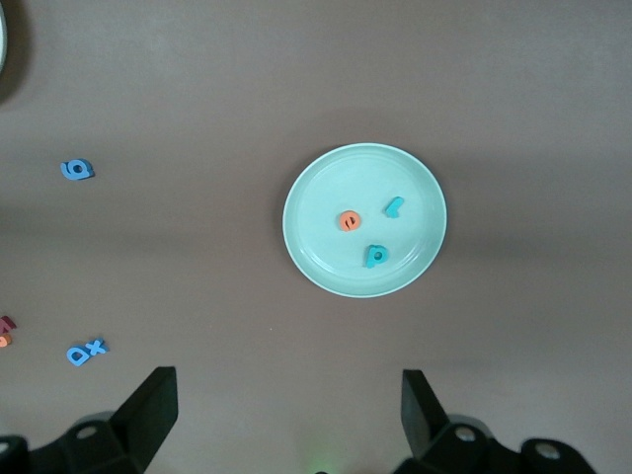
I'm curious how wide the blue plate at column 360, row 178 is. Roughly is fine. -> 8 in, roughly.
